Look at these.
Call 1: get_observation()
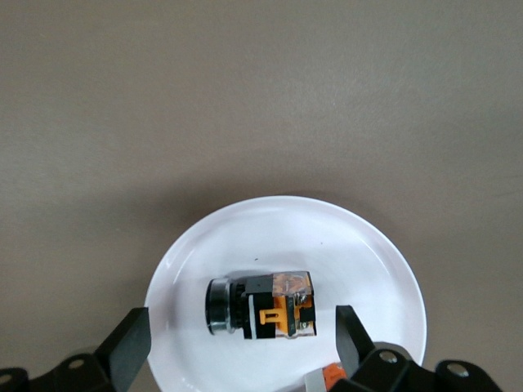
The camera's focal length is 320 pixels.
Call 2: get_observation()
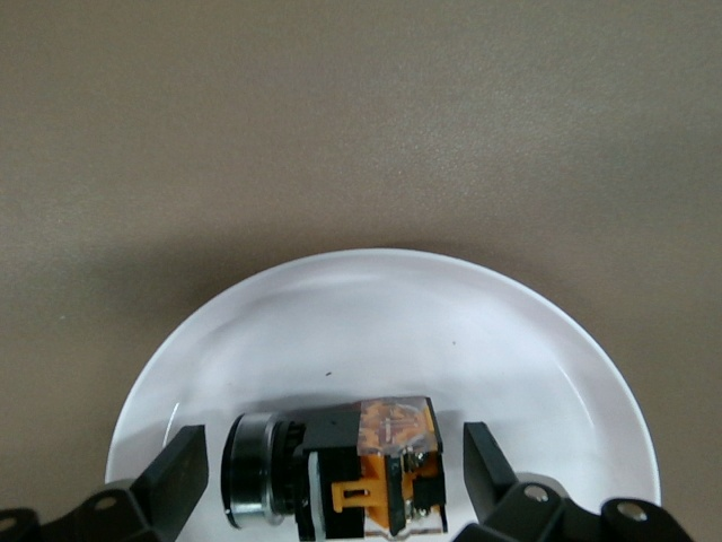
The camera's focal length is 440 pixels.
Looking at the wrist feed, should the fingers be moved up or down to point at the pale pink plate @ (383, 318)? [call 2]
up
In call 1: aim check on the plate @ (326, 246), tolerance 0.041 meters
no
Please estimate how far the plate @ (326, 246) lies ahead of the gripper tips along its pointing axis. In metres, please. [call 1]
roughly 0.050 meters
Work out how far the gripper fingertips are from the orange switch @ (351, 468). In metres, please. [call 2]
roughly 0.038 meters
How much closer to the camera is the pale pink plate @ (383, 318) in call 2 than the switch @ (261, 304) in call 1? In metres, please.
0.040 meters
